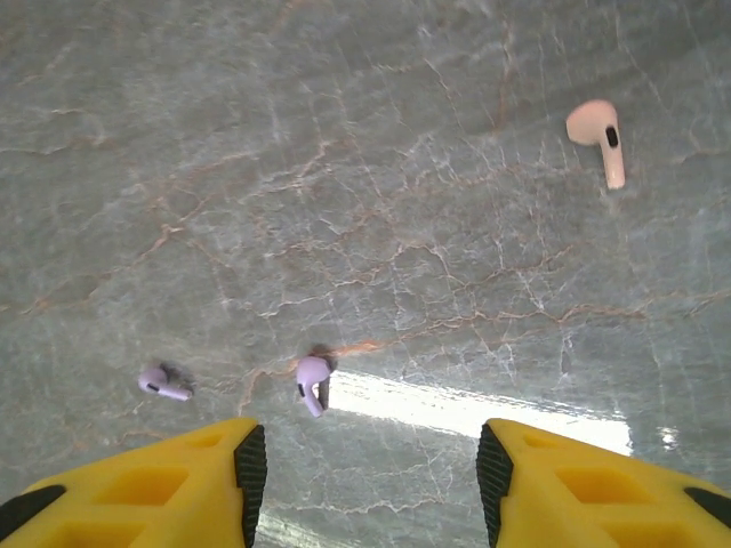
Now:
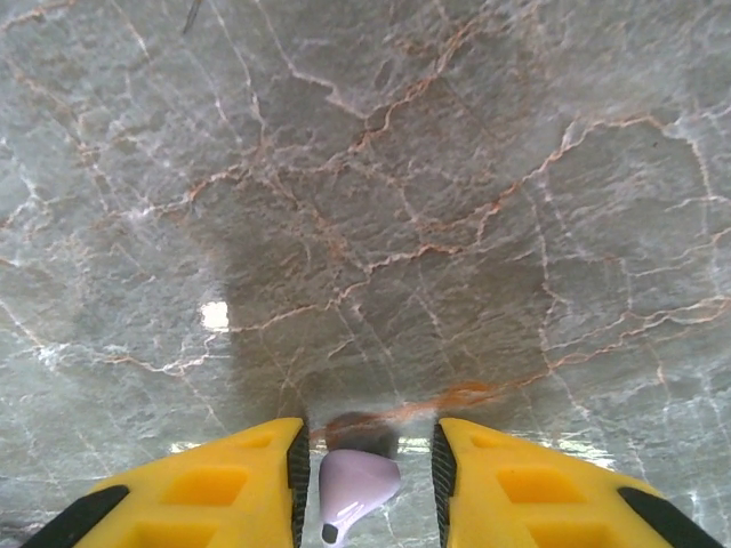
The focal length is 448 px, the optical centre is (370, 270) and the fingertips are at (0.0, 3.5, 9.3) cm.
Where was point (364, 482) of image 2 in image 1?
[321, 368]
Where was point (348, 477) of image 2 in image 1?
[313, 366]
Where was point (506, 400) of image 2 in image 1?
[383, 351]
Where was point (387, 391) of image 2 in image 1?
[339, 338]
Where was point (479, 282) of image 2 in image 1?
[373, 297]
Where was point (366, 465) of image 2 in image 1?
[323, 362]
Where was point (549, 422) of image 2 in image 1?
[401, 366]
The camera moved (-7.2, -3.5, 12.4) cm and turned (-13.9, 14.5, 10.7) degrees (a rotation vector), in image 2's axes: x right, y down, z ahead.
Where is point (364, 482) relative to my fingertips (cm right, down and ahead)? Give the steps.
Same point in image 1: (321, 368)
Lens distortion: small
Corrected for the turn = (321, 368) rotated by (13.9, -14.5, -10.7) degrees = (213, 279)
Disparity in y = 279 − 482 = -203 px
Pixels from centre = 279 − 270 = 9 px
Depth = (focal length × move down − pixels from centre × move ahead) ÷ disparity = (448 × (-3.5) − 9 × 12.4) ÷ (-203) = (-1568 − 111.6) ÷ (-203) = -1679.6 ÷ (-203) = 8.3 cm
Right of the camera = (x − centre x) × depth ÷ focal length = (364 − 370) × 8.3 ÷ 448 = -0.1 cm
Down from the camera = (y − centre y) × depth ÷ focal length = (482 − 270) × 8.3 ÷ 448 = 3.9 cm
Offset = (right, down, depth) − fingertips = (-0.1, 3.9, 8.3) − (0.0, 3.5, 9.3) = (-0.1, 0.4, -1.0) cm
Would the fingertips close on that exact spot? yes
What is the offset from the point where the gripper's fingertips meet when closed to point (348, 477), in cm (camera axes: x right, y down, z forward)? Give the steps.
Same point in image 1: (313, 366)
Lens distortion: small
Corrected for the turn = (313, 366) rotated by (13.9, -14.5, -10.7) degrees = (204, 279)
Disparity in y = 279 − 477 = -198 px
Pixels from centre = 279 − 270 = 9 px
Depth = (focal length × move down − pixels from centre × move ahead) ÷ disparity = (448 × (-3.5) − 9 × 12.4) ÷ (-198) = (-1568 − 111.6) ÷ (-198) = -1679.6 ÷ (-198) = 8.5 cm
Right of the camera = (x − centre x) × depth ÷ focal length = (348 − 370) × 8.5 ÷ 448 = -0.4 cm
Down from the camera = (y − centre y) × depth ÷ focal length = (477 − 270) × 8.5 ÷ 448 = 3.9 cm
Offset = (right, down, depth) − fingertips = (-0.4, 3.9, 8.5) − (0.0, 3.5, 9.3) = (-0.4, 0.4, -0.8) cm
Would the fingertips close on that exact spot? yes
